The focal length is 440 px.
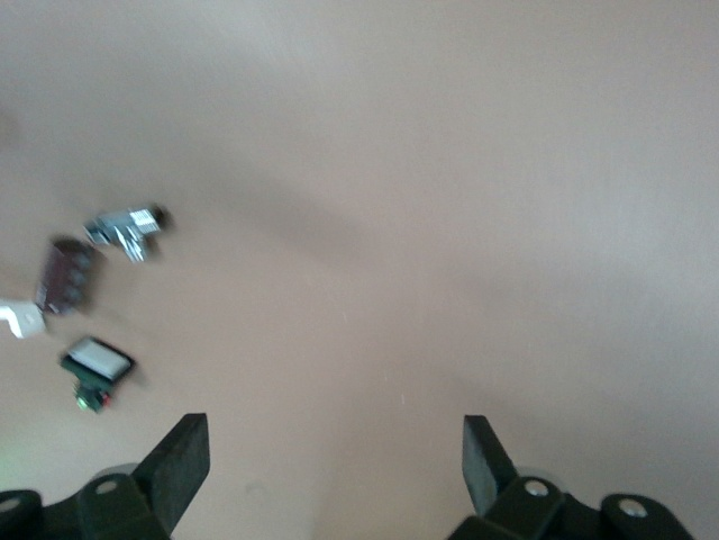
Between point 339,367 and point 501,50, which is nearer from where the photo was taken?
point 501,50

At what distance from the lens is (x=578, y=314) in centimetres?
32.6

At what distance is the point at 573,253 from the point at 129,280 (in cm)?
35.7

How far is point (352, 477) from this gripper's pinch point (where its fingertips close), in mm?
259

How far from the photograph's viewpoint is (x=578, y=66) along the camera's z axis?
282 millimetres

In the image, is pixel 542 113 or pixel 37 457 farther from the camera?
pixel 37 457

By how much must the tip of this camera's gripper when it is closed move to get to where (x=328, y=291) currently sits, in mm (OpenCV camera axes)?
(-17, -49, 184)

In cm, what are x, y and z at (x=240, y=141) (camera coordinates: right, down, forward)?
(-9.2, -10.0, 32.6)

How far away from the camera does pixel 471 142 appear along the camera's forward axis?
0.304 metres

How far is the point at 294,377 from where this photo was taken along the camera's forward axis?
0.373 meters

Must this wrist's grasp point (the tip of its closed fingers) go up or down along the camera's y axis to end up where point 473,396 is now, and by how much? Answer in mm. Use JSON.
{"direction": "down", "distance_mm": 37}

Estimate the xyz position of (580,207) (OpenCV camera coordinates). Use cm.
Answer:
(15.3, -4.7, 30.5)

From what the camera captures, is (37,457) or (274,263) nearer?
(274,263)

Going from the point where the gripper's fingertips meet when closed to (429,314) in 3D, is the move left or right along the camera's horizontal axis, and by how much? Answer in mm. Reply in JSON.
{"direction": "right", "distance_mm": 63}

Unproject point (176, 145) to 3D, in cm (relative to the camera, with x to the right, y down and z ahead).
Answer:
(-14.3, -9.9, 33.3)

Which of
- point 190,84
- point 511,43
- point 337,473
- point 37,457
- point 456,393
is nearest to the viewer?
point 511,43

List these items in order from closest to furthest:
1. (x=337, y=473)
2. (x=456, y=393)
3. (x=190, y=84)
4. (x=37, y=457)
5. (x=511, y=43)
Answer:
(x=511, y=43) < (x=190, y=84) < (x=456, y=393) < (x=337, y=473) < (x=37, y=457)

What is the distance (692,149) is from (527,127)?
108 mm

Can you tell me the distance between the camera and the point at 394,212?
0.324 metres

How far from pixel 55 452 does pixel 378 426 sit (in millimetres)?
332

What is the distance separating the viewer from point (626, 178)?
0.296 meters

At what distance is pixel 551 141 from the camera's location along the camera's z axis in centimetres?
29.7

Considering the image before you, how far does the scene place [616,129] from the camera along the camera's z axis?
28.9 cm

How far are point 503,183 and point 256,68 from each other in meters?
0.195

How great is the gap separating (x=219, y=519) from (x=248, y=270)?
10.32 inches

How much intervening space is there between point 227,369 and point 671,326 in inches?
13.97

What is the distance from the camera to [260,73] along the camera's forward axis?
12.23 inches
